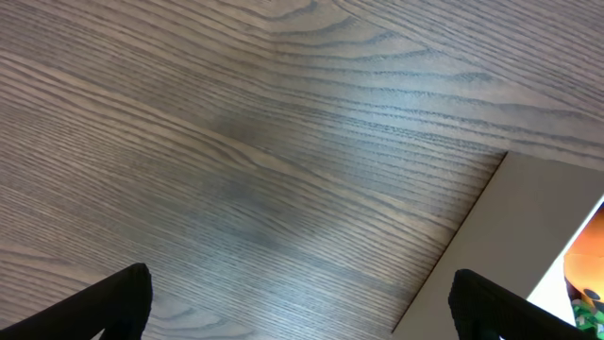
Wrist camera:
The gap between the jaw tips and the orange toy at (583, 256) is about 9 inches.
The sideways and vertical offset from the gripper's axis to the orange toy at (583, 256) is 8 inches right and 3 inches down.
